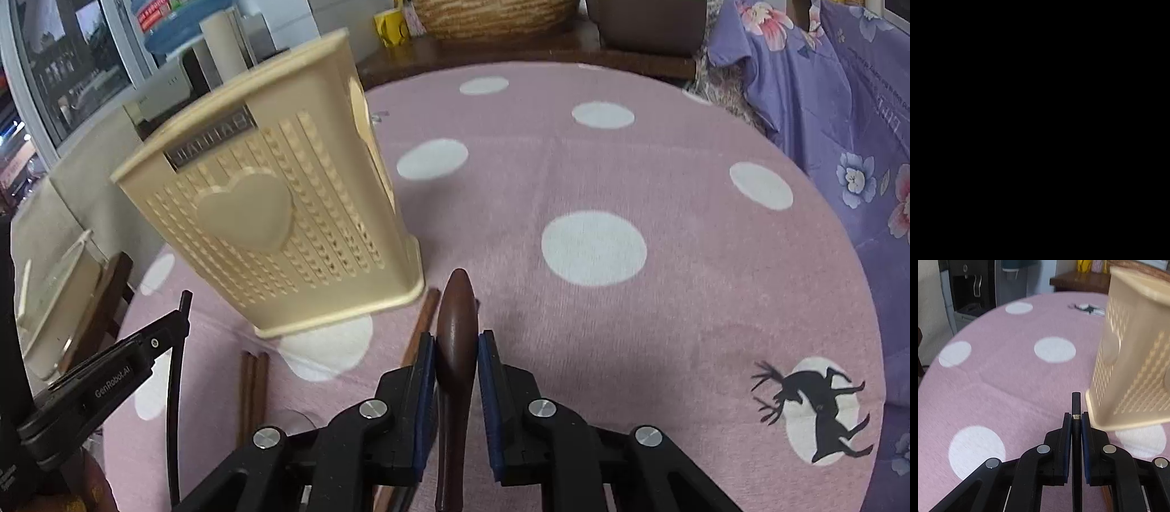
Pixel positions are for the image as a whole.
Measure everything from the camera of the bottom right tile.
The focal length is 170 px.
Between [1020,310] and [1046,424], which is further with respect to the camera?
[1020,310]

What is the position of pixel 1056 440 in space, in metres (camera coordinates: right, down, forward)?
(0.006, 0.030, 0.087)

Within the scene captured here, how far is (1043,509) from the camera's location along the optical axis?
0.412 feet

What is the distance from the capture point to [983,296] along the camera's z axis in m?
0.623

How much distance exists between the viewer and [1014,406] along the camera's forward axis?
0.665 feet

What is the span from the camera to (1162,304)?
0.061 m

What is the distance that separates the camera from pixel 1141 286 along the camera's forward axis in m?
0.065

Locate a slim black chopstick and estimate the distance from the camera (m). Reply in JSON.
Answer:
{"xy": [1076, 407], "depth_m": 0.125}

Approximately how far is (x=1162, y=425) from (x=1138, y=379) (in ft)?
0.396

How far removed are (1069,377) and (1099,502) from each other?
165mm

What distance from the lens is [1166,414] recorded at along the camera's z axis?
16.3 centimetres

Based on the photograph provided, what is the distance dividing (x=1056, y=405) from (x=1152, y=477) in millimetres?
154

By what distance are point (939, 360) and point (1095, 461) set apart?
29.9cm

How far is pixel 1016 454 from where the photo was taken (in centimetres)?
16.4

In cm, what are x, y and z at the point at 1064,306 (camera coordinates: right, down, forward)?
(4.6, -20.7, 39.6)

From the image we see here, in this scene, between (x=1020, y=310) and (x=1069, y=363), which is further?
(x=1020, y=310)

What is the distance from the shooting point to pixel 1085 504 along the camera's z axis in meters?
0.127

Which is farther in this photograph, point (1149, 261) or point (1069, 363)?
point (1149, 261)
